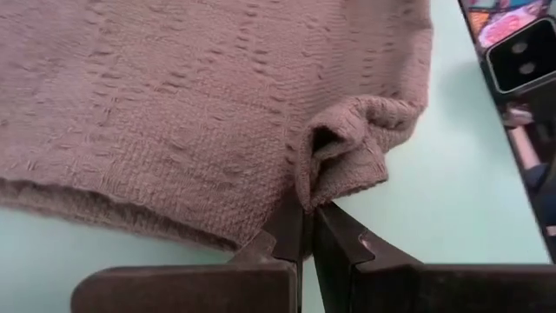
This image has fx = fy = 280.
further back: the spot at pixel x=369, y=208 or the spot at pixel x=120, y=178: the spot at pixel x=369, y=208
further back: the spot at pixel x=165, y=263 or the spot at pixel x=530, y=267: the spot at pixel x=165, y=263
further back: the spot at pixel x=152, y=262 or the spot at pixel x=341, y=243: the spot at pixel x=152, y=262
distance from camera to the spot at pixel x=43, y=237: 98 mm
